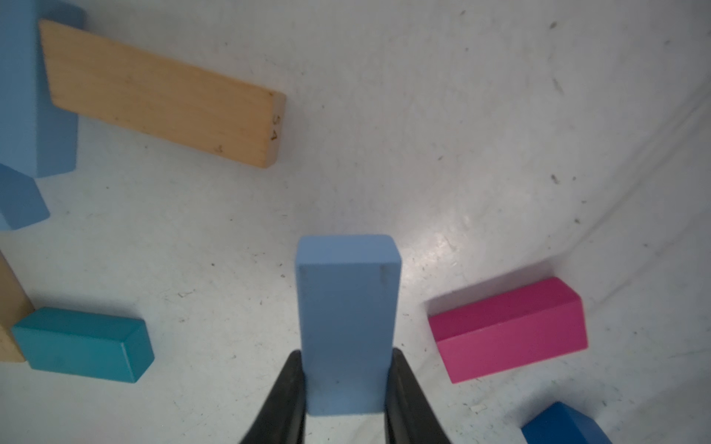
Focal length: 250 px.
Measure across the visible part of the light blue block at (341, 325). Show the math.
Real size: about 2.8 cm
Edges: (300, 326), (394, 324)
Apparent size = sqrt((394 - 300)^2 + (326 - 324)^2) = 94 px
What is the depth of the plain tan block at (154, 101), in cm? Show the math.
Real size: about 2.5 cm
Edges: (144, 133), (168, 58)
Apparent size = sqrt((168 - 144)^2 + (133 - 58)^2) = 79 px
Depth = focal length * real size / apparent size = 250 * 2.5 / 79 = 7.9 cm
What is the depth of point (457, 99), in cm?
8.9
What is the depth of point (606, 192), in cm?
9.8
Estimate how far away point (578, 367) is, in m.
0.131
